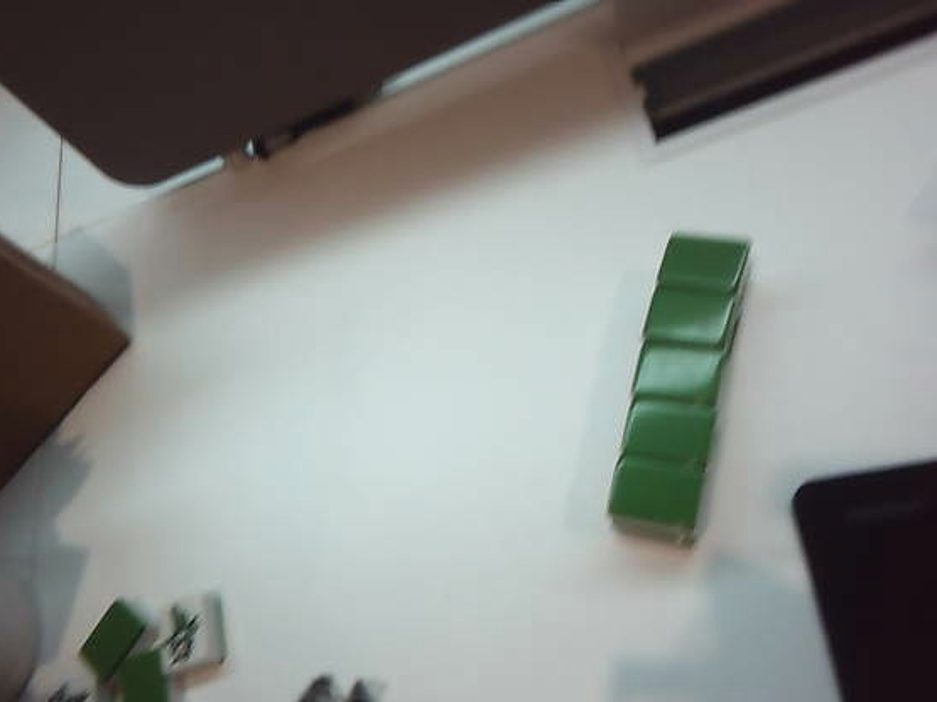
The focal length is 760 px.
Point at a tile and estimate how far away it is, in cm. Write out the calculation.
Pixel: (669, 431)
Edge pixels: (665, 459), (673, 402)
Size in the image = √((673 − 665)² + (459 − 402)²) = 58 px
True size ≈ 3.1 cm
Distance = focal length × true size ÷ size in the image = 760 × 3.1 ÷ 58 = 40.6 cm
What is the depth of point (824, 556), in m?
0.393
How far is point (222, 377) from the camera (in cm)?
59.2
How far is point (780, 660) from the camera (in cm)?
38.6
